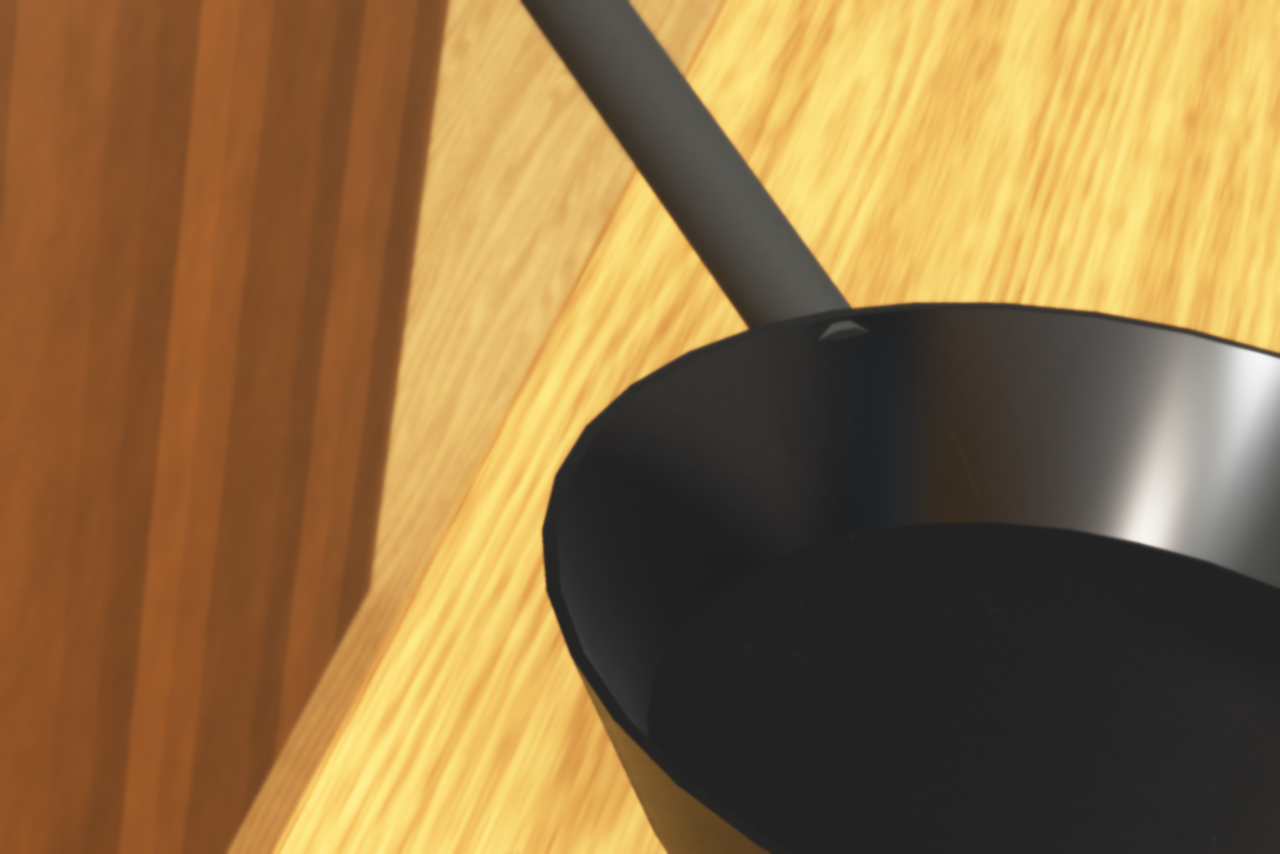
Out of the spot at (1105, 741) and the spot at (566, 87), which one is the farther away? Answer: the spot at (566, 87)
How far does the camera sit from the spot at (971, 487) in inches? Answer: 34.1 in
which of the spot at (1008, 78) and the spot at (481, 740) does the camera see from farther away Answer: the spot at (1008, 78)
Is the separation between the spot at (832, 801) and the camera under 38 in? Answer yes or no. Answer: yes
